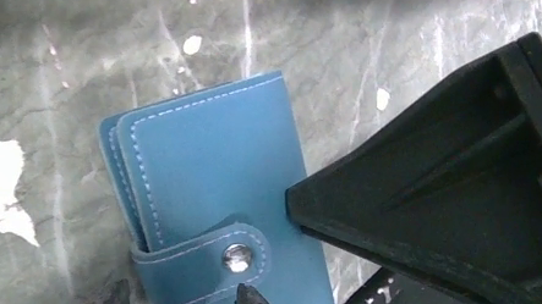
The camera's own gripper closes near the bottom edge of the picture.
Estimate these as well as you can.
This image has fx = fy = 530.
How far from the tips of my gripper is the blue cover at pixel x=203, y=154? Answer: 4.3 cm
